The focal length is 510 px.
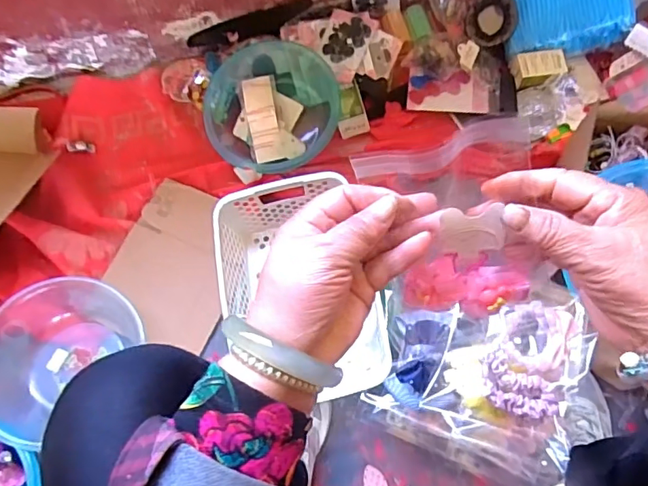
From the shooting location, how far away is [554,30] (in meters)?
0.876

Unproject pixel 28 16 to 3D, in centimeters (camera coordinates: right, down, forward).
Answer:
(-47.0, -36.1, 88.0)

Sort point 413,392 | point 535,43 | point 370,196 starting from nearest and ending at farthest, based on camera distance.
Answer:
point 370,196
point 413,392
point 535,43

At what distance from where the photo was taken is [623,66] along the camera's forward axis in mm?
889

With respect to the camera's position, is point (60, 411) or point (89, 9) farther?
point (89, 9)

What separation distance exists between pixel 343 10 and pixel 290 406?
82.6 centimetres

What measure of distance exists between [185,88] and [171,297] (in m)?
0.407

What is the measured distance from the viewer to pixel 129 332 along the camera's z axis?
2.593 feet

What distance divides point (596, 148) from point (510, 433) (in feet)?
1.492

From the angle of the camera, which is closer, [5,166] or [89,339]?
[89,339]

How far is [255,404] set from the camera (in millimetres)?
267

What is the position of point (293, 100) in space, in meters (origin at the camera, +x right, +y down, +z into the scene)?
(-0.051, -0.246, 0.913)

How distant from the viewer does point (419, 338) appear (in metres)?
0.542

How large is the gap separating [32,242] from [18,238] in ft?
0.077

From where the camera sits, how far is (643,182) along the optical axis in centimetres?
65.4

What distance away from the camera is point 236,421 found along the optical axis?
0.865 feet

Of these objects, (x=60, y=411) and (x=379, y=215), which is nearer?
(x=379, y=215)

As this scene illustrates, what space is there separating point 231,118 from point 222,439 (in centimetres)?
77.0

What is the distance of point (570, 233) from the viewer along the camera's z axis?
26.3 centimetres

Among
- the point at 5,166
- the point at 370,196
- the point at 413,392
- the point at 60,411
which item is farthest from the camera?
the point at 5,166

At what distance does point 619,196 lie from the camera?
0.267 m

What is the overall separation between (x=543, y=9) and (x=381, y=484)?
2.694ft

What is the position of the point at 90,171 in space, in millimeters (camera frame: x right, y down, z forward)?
(-400, -121, 925)
